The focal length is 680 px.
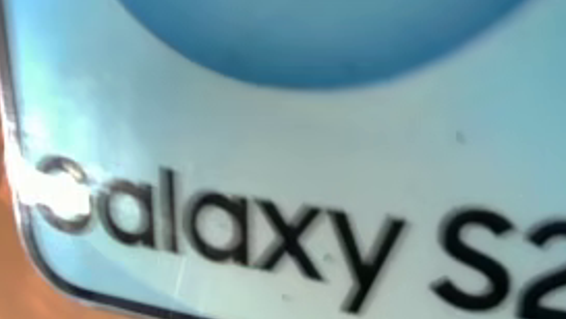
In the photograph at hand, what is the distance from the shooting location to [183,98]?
0.201 ft

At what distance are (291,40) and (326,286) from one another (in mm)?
21

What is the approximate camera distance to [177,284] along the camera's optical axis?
67mm

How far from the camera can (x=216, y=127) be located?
2.39 inches

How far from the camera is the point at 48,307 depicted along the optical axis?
58.5 centimetres

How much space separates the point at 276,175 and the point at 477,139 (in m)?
0.017

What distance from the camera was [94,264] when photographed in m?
0.071

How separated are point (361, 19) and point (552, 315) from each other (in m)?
0.027

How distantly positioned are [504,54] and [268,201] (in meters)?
0.023

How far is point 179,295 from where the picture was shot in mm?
67

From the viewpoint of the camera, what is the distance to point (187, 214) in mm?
64

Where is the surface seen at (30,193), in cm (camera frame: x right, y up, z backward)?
(-2.8, -0.4, -7.3)

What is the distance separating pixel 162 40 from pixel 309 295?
1.04 inches

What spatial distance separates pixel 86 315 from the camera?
21.19 inches

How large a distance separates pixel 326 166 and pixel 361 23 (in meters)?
0.012

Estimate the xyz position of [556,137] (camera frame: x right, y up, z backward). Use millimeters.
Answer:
(19, 1, -49)

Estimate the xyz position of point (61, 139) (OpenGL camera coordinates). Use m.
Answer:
(-0.023, 0.002, -0.069)

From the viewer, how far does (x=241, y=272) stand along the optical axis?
0.063 meters
